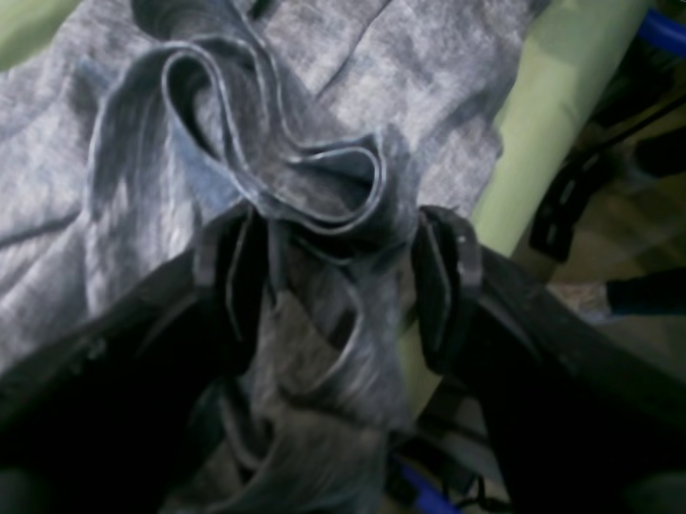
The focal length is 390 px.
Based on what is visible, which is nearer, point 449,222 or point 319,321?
point 449,222

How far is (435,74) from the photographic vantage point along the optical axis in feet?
0.550

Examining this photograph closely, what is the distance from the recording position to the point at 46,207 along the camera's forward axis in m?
0.123

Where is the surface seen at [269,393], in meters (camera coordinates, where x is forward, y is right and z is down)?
(0.117, -0.022, 0.041)

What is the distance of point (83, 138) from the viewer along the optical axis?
0.127 m

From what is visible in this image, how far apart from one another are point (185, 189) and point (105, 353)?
0.079 m

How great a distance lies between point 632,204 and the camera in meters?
1.327

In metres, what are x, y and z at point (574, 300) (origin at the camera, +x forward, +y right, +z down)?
(1.100, 0.656, 0.124)

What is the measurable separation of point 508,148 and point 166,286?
0.171 meters

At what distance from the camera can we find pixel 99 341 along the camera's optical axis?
0.063 m

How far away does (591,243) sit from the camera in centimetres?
126.2

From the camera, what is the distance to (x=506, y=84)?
187mm

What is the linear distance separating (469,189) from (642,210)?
5.002 ft

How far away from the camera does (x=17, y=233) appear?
120 millimetres

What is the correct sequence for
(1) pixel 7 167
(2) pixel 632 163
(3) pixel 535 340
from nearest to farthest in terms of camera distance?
(3) pixel 535 340 < (1) pixel 7 167 < (2) pixel 632 163

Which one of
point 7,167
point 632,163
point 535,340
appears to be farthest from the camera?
point 632,163

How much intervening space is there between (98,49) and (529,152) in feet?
0.618

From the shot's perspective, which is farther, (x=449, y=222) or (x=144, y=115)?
(x=144, y=115)

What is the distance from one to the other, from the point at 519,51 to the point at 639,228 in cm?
145.0

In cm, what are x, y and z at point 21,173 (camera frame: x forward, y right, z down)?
(12.5, -10.5, -2.7)

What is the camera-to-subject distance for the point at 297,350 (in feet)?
0.402

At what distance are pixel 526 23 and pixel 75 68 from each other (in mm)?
206
